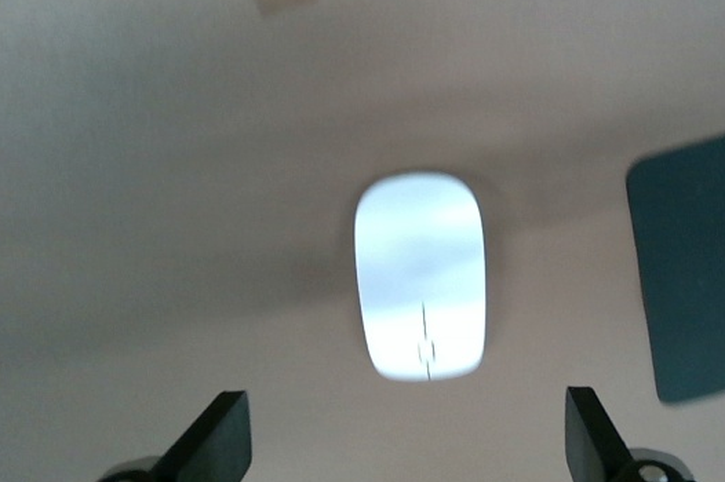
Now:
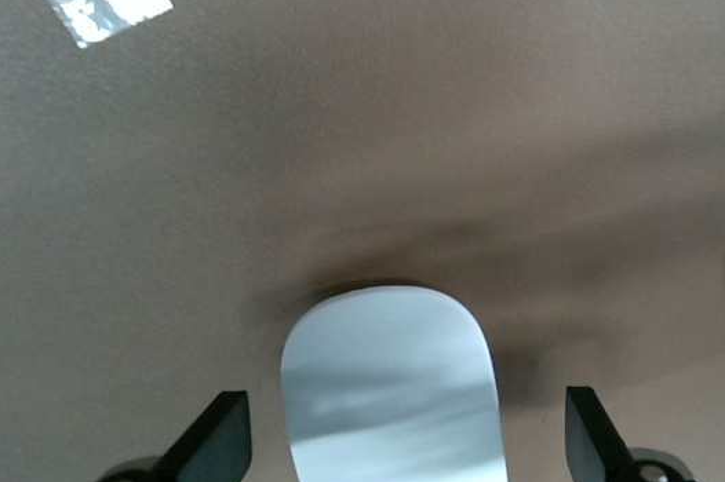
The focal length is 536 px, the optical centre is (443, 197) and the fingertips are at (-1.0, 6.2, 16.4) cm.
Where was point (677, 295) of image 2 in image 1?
[595, 195]
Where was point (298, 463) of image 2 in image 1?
[360, 290]
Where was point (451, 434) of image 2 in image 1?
[454, 270]
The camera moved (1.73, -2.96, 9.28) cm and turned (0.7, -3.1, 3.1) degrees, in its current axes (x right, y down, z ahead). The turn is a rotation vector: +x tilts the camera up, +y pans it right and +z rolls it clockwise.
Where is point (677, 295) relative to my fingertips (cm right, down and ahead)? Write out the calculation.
In image 1: (595, 195)
Lens distortion: small
Corrected for the turn = (595, 195) rotated by (-0.7, 3.1, -3.1) degrees = (627, 192)
Disparity in y = 192 - 295 = -103 px
Pixels from centre = 192 - 197 = -5 px
Depth = (focal length * move down - pixels from centre * move ahead) / disparity = (536 * (-2.96) - (-5) * 9.28) / (-103) = (-1586.56 - (-46.4)) / (-103) = -1540.16 / (-103) = 15.0 cm
Right of the camera = (x - centre x) * depth / focal length = (677 - 443) * 15.0 / 536 = 6.5 cm
Down from the camera = (y - centre y) * depth / focal length = (295 - 197) * 15.0 / 536 = 2.7 cm
From the fingertips = (right, down, depth) - fingertips = (6.5, 2.7, 15.0) - (-1.0, 6.2, 16.4) = (7.5, -3.5, -1.4) cm
If I closed now, would that point be between the fingertips? no
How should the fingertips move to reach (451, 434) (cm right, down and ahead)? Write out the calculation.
In image 1: (454, 270)
Lens distortion: small
Corrected for the turn = (454, 270) rotated by (-0.7, 3.1, -3.1) degrees = (487, 275)
Disparity in y = 275 - 434 = -159 px
Pixels from centre = 275 - 197 = 78 px
Depth = (focal length * move down - pixels from centre * move ahead) / disparity = (536 * (-2.96) - 78 * 9.28) / (-159) = (-1586.56 - 723.84) / (-159) = -2310.4 / (-159) = 14.5 cm
Right of the camera = (x - centre x) * depth / focal length = (451 - 443) * 14.5 / 536 = 0.2 cm
Down from the camera = (y - centre y) * depth / focal length = (434 - 197) * 14.5 / 536 = 6.4 cm
From the fingertips = (right, down, depth) - fingertips = (0.2, 6.4, 14.5) - (-1.0, 6.2, 16.4) = (1.2, 0.2, -1.9) cm
If I closed now, would that point be between the fingertips? yes
